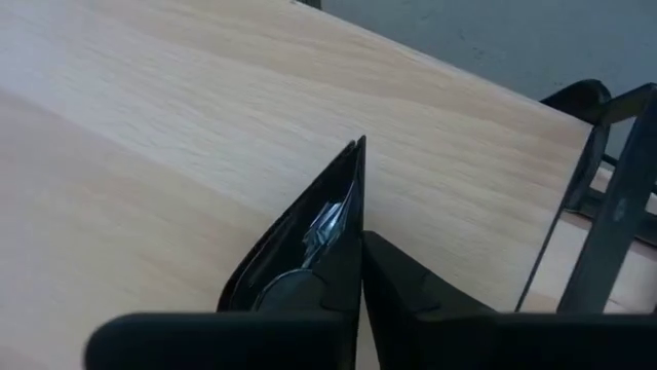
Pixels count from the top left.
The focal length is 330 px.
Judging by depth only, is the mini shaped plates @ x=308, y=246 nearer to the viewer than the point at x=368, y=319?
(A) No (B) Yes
(B) Yes
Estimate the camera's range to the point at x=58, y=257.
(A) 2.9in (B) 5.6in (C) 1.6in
(B) 5.6in
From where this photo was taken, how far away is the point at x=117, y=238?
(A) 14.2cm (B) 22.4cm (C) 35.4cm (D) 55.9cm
(A) 14.2cm
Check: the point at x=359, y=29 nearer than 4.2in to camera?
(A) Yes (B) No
(B) No
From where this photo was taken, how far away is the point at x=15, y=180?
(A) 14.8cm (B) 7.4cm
(A) 14.8cm
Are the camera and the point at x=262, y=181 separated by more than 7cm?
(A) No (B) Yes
(B) Yes
